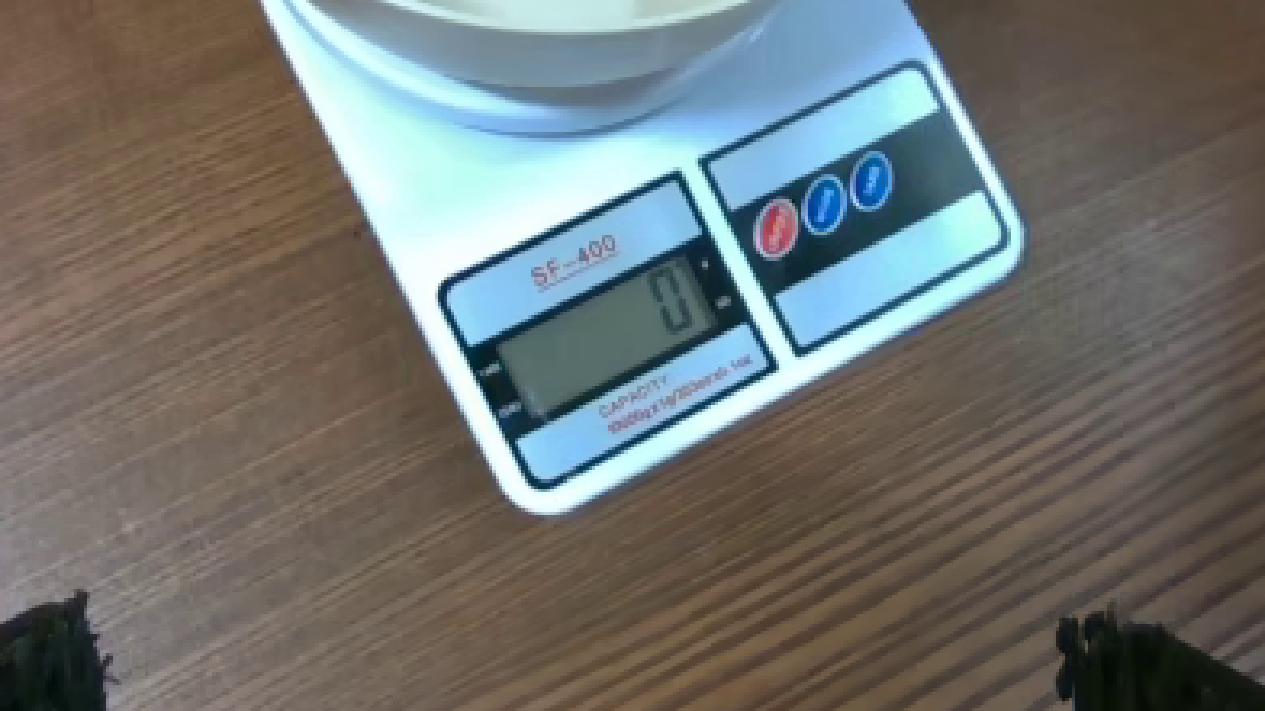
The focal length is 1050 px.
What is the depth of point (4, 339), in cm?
25.8
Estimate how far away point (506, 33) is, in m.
0.180
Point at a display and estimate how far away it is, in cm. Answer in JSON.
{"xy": [642, 316], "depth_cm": 25.5}
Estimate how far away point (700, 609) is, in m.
0.262
